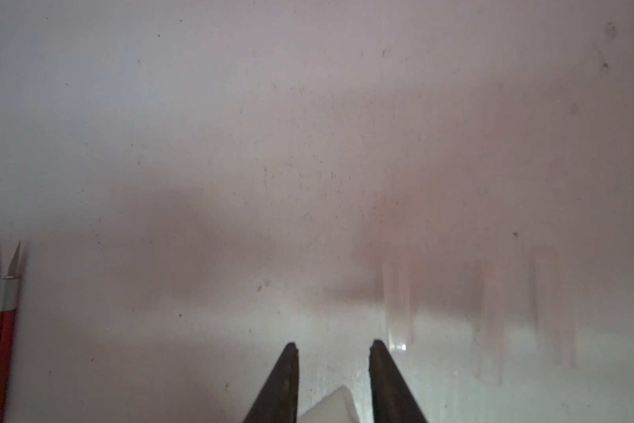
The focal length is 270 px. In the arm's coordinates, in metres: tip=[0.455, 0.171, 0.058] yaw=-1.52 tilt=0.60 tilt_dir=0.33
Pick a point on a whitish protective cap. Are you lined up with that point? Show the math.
Whitish protective cap: pixel (328, 416)
Where the gripper would land, going straight down: (355, 318)
Gap right in the picture ≈ -0.014 m
Gap up in the picture ≈ -0.047 m
Picture right, in the arm's axes = (cos(yaw), sin(yaw)) = (cos(-1.52), sin(-1.52)) = (0.051, -0.999)
Picture up, in the arm's axes = (-sin(yaw), cos(yaw)) = (0.999, 0.051)
Move = gap right * picture right + gap up * picture up = -0.014 * (0.051, -0.999) + (-0.047) * (0.999, 0.051) = (-0.048, 0.012) m
Goal = tip + move = (0.455, 0.171) + (-0.048, 0.012) = (0.407, 0.183) m
Length of the move = sqrt((-0.048)^2 + 0.012^2) = 0.049 m
Lined up (within 0.02 m)? 0.049 >= 0.02, so no
